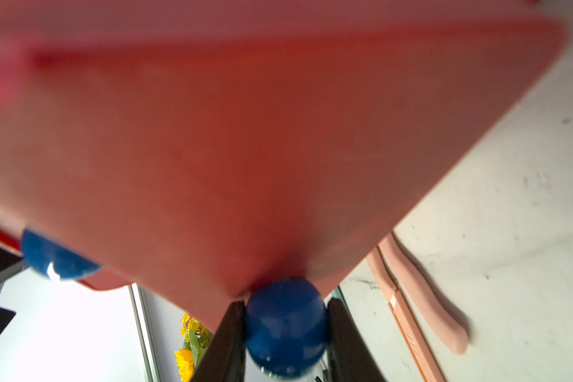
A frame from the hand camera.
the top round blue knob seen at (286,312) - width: 0.026m
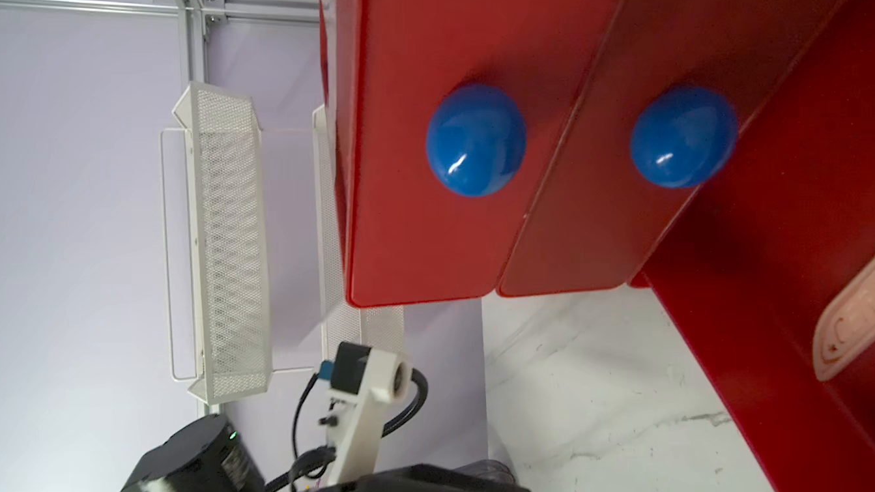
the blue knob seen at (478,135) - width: 0.029m
